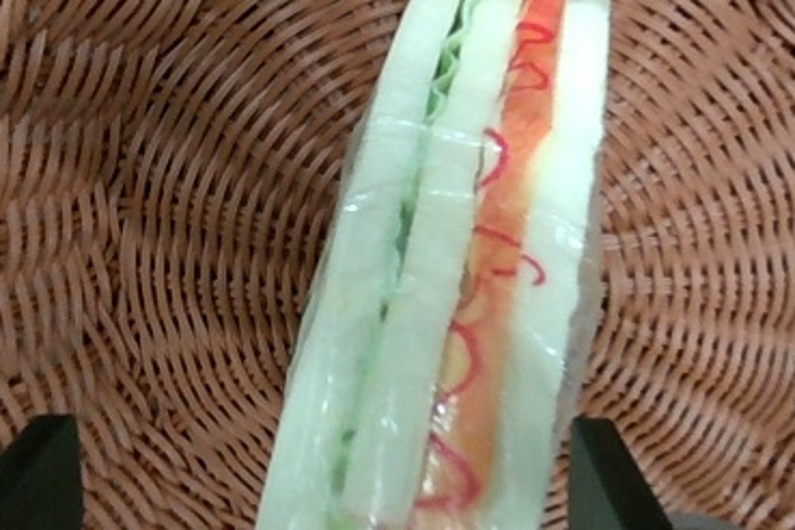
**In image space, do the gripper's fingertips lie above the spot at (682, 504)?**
yes

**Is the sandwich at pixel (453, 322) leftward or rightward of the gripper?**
right

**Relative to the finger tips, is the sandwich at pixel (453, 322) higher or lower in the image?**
higher

